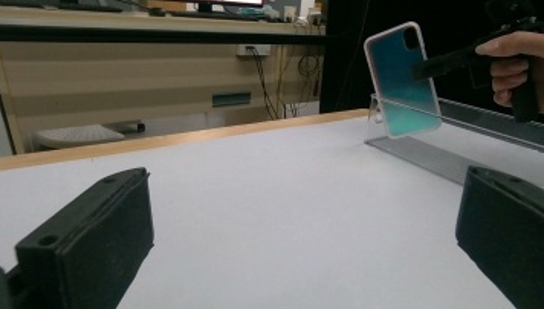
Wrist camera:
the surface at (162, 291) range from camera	21.3 cm
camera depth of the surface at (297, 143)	48.4 cm
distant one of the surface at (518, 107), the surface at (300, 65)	the surface at (300, 65)
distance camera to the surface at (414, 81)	44.4 cm
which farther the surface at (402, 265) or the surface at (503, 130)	the surface at (503, 130)
